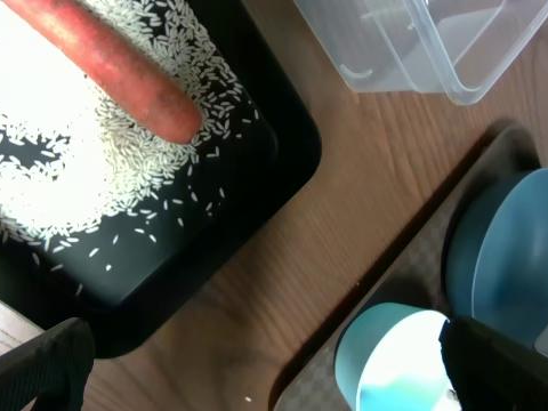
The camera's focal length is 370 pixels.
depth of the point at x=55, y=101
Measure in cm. Somewhere near 19.4 cm.
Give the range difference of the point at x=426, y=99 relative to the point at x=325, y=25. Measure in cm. Close to 8.9 cm.
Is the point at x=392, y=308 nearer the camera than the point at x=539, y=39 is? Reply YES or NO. YES
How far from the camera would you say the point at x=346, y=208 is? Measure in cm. The camera is 31.3 cm from the point at x=346, y=208.
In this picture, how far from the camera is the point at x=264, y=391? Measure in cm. Around 30.7 cm.
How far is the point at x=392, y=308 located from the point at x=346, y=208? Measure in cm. They're about 9.8 cm apart.
